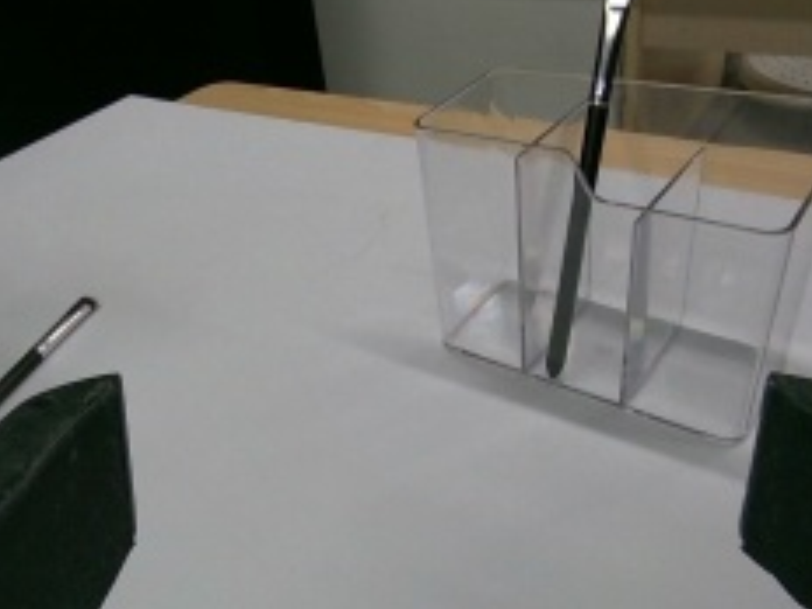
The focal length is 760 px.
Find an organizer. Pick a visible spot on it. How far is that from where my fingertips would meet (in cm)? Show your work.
Where the fingertips would meet: at (429, 407), depth ≈ 11.2 cm
Organizer: at (708, 232), depth ≈ 22.0 cm
Forward = object depth - fingertip depth = 22.0 - 11.2 = 10.8 cm
Right of the fingertips ≈ 9.0 cm
Down from the fingertips ≈ -4.4 cm
Distance = √(forward² + right² + down²) = √(10.8² + 9.0² + (-4.4)²) = 14.7 cm
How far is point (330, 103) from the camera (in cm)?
64.9
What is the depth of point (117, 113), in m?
0.65
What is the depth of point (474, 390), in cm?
30.7
